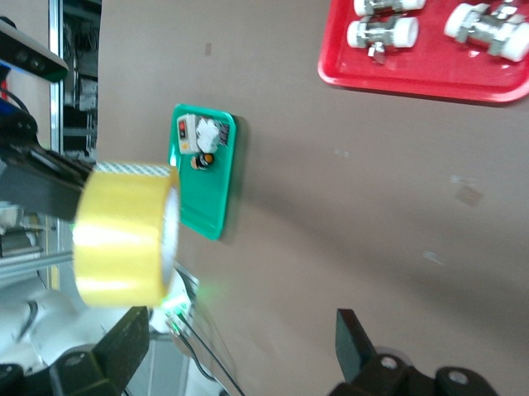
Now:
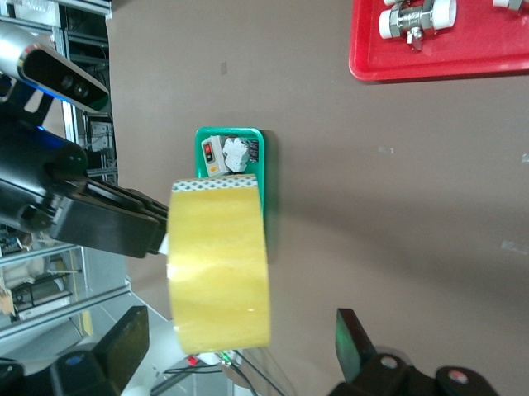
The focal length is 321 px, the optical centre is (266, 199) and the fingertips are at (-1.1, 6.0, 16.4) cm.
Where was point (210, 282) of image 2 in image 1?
[110, 251]
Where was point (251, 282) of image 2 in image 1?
[145, 255]
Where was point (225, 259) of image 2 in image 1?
[125, 233]
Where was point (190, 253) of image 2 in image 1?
[96, 224]
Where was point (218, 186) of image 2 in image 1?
[136, 173]
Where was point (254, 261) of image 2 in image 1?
[150, 238]
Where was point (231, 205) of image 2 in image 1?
[141, 189]
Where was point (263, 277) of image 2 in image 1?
[154, 253]
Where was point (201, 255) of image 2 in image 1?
[105, 227]
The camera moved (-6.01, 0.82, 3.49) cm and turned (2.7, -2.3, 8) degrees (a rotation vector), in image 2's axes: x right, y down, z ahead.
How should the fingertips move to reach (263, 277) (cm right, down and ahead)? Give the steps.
In image 1: (154, 253)
Lens distortion: small
With the camera's turn undone = (154, 253) rotated by (-2.7, 2.3, -8) degrees = (177, 282)
Disparity in x = 177 − 263 = -86 px
Pixels from centre = 177 − 266 = -89 px
Depth = (focal length × move right − pixels from centre × move ahead) ÷ disparity = (321 × (-6.01) − (-89) × 3.49) ÷ (-86) = (-1929.21 − (-310.61)) ÷ (-86) = -1618.6 ÷ (-86) = 18.8 cm
Right of the camera = (x − centre x) × depth ÷ focal length = (263 − 266) × 18.8 ÷ 321 = -0.2 cm
Down from the camera = (y − centre y) × depth ÷ focal length = (277 − 199) × 18.8 ÷ 321 = 4.6 cm
Offset = (right, down, depth) − fingertips = (-0.2, 4.6, 18.8) − (-1.1, 6.0, 16.4) = (0.9, -1.4, 2.4) cm
If I closed now, would that point be between the fingertips? no
